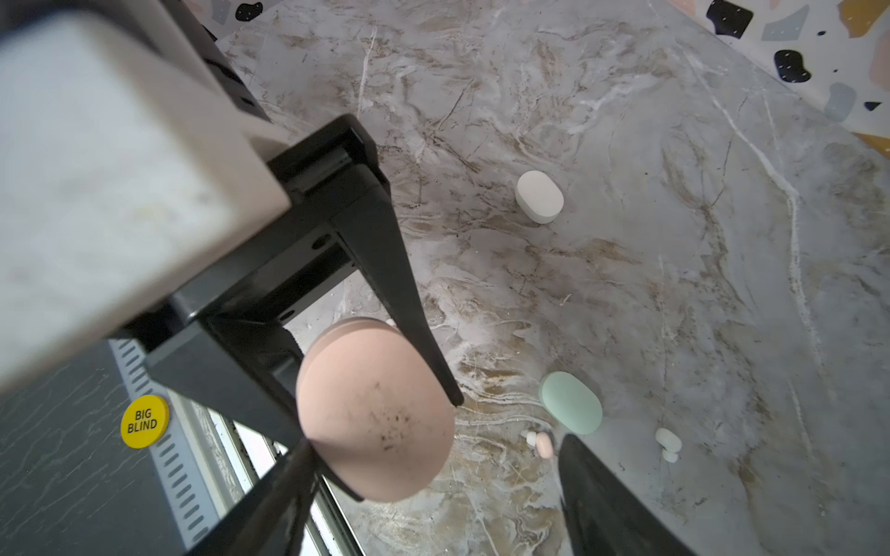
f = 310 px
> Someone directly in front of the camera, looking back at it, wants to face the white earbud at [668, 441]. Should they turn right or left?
left
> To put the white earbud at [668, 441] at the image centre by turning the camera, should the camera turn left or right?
right
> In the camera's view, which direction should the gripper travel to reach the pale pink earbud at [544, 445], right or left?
right
